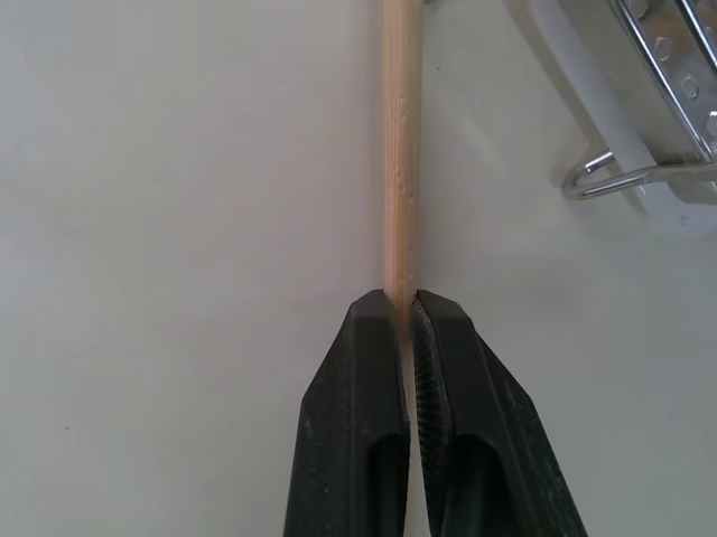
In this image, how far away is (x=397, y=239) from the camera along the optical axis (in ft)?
0.329

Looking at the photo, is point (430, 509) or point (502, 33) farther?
point (502, 33)

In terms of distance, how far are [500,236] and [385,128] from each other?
42 mm

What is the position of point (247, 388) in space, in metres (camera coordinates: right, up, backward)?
(-0.028, -0.030, -0.111)

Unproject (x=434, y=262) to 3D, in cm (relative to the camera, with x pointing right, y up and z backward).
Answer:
(1.8, 0.2, -11.2)

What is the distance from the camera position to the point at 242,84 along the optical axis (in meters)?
0.102

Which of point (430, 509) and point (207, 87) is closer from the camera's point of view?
point (430, 509)

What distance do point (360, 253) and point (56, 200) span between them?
0.230 ft

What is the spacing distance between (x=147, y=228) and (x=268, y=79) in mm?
44

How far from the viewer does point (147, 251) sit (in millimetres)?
104

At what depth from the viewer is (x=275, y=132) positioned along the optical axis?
4.07 inches

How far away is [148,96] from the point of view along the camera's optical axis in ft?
0.327

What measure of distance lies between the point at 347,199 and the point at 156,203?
0.044 meters

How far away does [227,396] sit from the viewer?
111 mm

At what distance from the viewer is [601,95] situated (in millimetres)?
111

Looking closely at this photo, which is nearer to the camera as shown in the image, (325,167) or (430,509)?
(430,509)

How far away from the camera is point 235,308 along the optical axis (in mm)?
108

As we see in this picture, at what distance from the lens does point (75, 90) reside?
9.7cm

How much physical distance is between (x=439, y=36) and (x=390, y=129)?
0.083 ft

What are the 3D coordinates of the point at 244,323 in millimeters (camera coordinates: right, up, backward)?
(-28, -14, -109)
